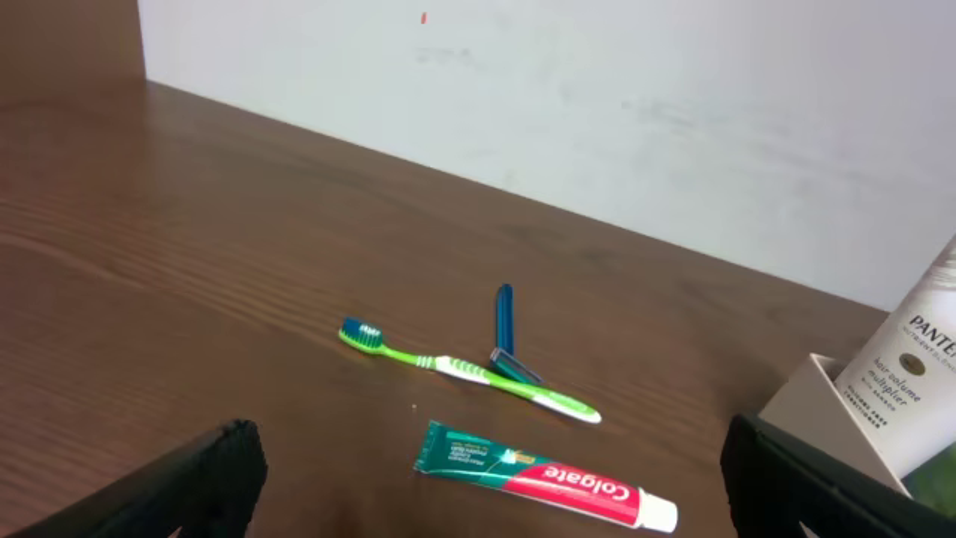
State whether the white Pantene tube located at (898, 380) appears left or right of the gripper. Right.
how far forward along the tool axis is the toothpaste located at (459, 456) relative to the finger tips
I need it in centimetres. 12.5 centimetres.
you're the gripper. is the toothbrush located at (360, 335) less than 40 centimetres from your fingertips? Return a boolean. True
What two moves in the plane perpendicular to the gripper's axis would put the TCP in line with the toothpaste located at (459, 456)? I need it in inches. 0.5 inches to the left, then 5.4 inches down.
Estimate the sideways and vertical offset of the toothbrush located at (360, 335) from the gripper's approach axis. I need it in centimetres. 8.1 centimetres to the left, then 11.2 centimetres down.
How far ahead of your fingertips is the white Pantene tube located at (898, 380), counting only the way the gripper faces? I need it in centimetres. 12.4 centimetres.
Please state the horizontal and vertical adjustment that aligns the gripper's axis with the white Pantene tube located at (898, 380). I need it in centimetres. 21.3 centimetres to the right, then 8.5 centimetres down.
